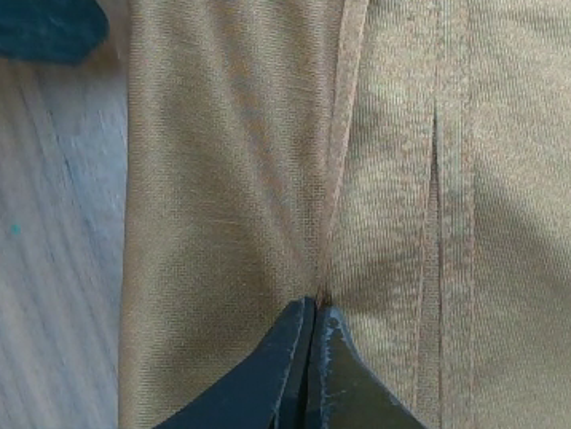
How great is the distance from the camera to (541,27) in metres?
0.140

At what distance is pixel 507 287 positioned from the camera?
14.4cm

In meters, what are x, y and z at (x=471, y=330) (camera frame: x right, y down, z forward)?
(0.045, 0.028, 0.146)

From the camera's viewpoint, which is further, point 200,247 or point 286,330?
point 200,247

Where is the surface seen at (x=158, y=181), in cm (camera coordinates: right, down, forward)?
(-2.9, -0.8, 14.6)

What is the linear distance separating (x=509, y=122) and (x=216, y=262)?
0.076m

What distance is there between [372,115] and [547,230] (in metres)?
0.049

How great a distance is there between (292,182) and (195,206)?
0.076ft

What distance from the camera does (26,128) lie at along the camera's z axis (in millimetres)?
155

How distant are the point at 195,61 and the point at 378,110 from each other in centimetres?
4.3

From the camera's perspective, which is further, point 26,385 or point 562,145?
point 26,385

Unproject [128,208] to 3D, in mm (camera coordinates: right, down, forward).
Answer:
(-36, -1, 150)

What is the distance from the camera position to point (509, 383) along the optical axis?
0.148 meters

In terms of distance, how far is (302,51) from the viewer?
14.2 cm

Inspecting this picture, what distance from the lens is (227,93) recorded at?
0.145 m

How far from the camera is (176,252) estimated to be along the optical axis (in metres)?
0.148

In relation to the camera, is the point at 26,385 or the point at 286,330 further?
the point at 26,385

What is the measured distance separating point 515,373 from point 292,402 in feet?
0.268

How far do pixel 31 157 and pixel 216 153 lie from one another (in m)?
0.046

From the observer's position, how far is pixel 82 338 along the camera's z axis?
159 millimetres

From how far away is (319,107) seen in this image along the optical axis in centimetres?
14.3
